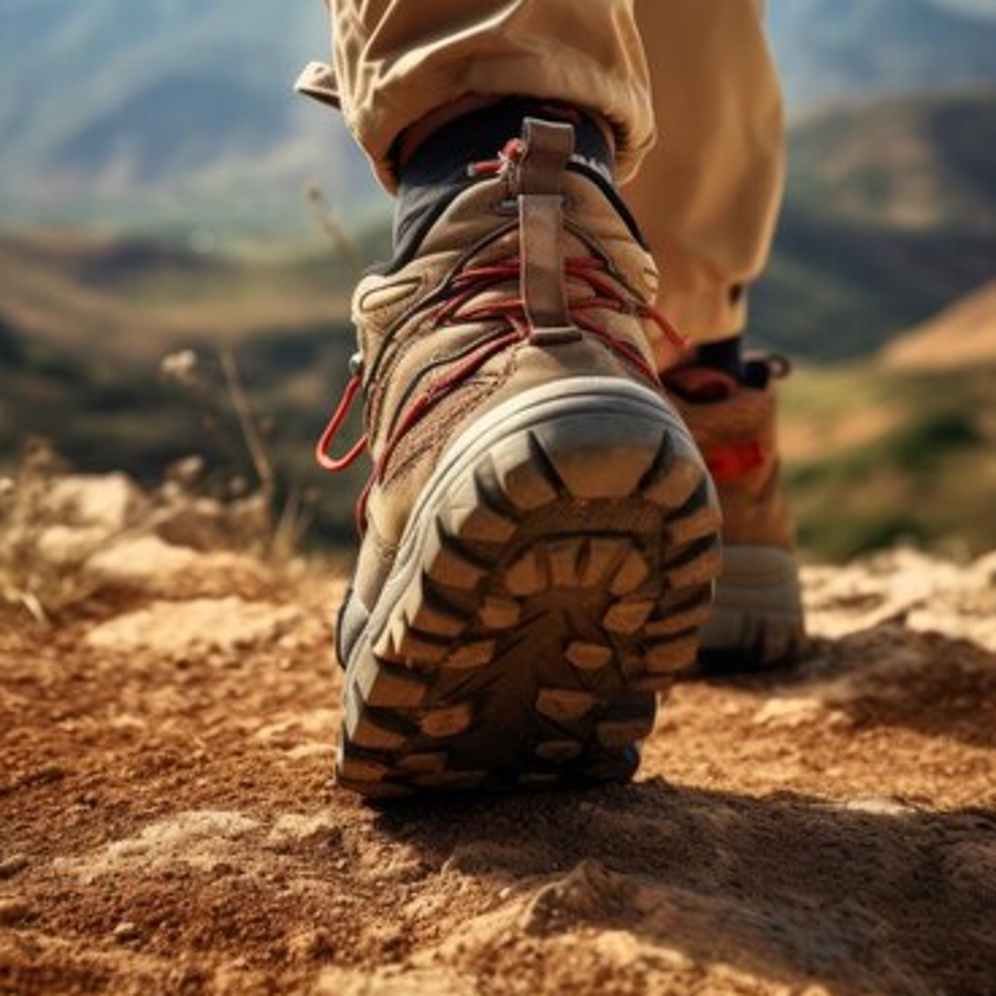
[request] The small rock at pixel (x=193, y=626): how long? Use cm. Digits only.
[reply] 9
[request] I'm wondering whether the hiking boot at pixel (x=515, y=493) is less wide than 5 cm. (yes/no)
[reply] no
[request] What is the Euclidean distance between the hiking boot at pixel (x=515, y=493) and the small rock at pixel (x=193, y=626)? Use cm. Digits only.
[reply] 47
